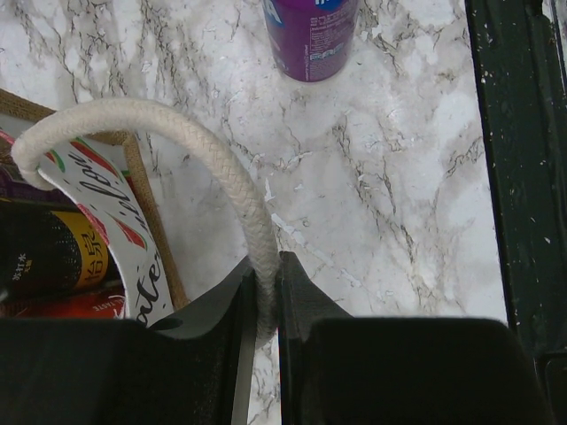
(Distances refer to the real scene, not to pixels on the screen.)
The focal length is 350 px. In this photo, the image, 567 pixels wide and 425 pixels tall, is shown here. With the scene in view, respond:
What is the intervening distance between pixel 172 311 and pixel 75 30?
0.920 ft

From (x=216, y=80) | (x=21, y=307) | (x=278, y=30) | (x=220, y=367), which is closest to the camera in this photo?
(x=220, y=367)

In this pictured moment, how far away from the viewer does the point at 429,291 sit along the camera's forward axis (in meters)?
0.270

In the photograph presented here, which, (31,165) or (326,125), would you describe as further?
(326,125)

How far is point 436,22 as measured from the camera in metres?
0.283

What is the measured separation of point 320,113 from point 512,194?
16.5 centimetres

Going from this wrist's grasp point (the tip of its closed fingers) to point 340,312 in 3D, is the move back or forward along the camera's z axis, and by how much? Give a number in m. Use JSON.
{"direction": "back", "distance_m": 0.065}

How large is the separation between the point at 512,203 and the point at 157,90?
30.9 cm

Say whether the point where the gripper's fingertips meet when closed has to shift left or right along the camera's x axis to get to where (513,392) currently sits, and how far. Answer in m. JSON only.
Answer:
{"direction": "right", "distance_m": 0.027}

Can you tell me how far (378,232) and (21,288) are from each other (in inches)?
9.09

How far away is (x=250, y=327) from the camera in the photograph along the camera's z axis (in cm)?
10.6

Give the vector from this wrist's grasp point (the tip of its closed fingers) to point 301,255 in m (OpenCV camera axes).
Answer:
(0.019, 0.012, 0.132)

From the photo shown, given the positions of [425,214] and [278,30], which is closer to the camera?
[278,30]

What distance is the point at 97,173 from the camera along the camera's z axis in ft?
0.736

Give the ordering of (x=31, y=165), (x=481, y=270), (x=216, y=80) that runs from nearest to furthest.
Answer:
1. (x=31, y=165)
2. (x=481, y=270)
3. (x=216, y=80)

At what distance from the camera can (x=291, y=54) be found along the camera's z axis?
0.245m

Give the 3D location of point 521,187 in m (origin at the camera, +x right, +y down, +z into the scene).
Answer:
(0.184, -0.023, 0.269)

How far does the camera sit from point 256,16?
0.298 metres

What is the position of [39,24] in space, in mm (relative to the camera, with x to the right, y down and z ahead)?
(-229, -178, 318)

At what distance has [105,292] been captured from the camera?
0.744 feet

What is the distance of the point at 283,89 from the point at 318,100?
31 millimetres

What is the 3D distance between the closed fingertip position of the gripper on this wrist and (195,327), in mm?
78

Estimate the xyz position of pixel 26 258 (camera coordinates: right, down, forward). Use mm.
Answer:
(-125, 20, 165)

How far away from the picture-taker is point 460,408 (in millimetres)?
29

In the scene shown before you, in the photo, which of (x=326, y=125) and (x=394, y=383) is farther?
(x=326, y=125)

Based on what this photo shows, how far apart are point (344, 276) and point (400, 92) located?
0.514 feet

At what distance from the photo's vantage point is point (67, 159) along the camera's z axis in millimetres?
205
